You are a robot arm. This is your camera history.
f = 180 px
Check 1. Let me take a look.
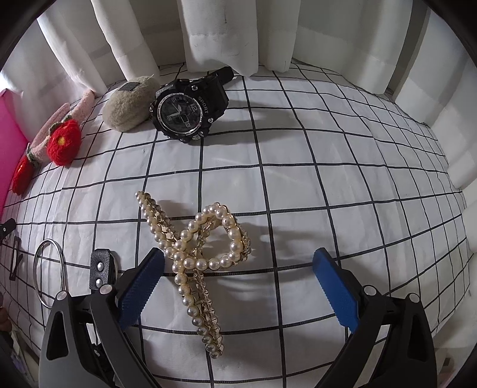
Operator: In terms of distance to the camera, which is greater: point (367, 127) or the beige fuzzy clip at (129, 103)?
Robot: point (367, 127)
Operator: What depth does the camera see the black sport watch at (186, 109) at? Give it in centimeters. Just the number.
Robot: 12.5
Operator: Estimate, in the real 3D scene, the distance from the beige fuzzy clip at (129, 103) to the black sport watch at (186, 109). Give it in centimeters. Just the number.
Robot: 7.1
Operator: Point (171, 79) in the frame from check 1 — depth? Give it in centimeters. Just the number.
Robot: 20.9
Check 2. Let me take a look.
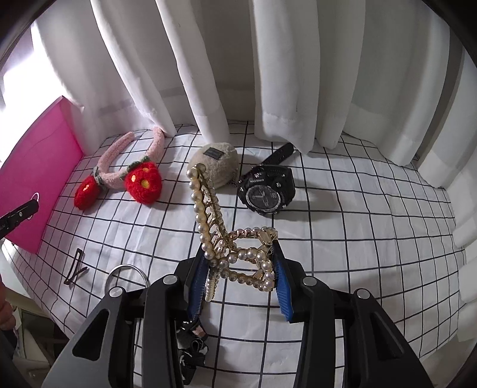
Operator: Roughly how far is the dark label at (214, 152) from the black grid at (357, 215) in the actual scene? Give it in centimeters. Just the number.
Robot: 21.4
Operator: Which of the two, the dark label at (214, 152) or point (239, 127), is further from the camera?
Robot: point (239, 127)
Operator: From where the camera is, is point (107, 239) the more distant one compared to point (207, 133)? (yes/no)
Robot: No
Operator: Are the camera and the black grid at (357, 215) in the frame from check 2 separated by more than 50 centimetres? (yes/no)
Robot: No
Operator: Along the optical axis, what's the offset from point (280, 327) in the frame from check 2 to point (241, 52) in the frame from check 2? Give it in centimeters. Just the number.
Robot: 7.6
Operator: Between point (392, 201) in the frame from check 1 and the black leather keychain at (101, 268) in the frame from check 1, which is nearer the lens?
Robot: black leather keychain at (101, 268) in the frame from check 1
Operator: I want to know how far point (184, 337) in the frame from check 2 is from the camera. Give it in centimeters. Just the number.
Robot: 13.5
